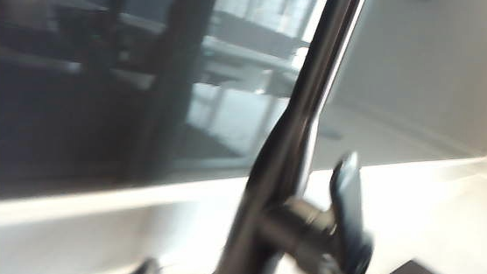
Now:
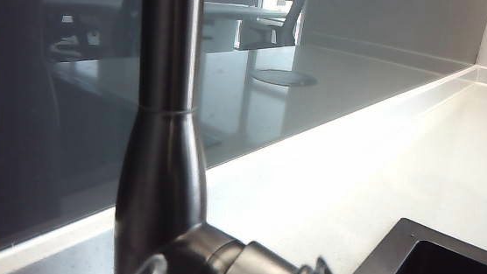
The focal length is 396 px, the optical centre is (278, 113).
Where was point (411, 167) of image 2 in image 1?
[419, 226]
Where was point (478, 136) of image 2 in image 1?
[480, 217]
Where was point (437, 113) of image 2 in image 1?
[445, 190]
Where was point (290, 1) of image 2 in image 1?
hidden
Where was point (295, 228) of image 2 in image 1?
hidden
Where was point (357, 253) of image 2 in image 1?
out of view
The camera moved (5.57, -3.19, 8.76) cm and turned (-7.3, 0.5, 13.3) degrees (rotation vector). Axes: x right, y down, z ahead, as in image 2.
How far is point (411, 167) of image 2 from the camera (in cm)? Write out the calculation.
In image 1: (419, 226)
Lens distortion: small
Without the rotation = (419, 226) rotated by (7.3, -0.5, -13.3) degrees = (428, 139)
Disparity in y = 139 − 167 = -28 px
Pixels from centre = 139 − 113 = 26 px
Depth = (focal length × move down − pixels from centre × move ahead) ÷ disparity = (396 × (-3.19) − 26 × 8.76) ÷ (-28) = (-1263.24 − 227.76) ÷ (-28) = -1491 ÷ (-28) = 53.2 cm
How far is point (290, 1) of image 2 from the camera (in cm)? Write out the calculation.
In image 1: hidden, so can't triangulate
Depth ≈ 37.0 cm
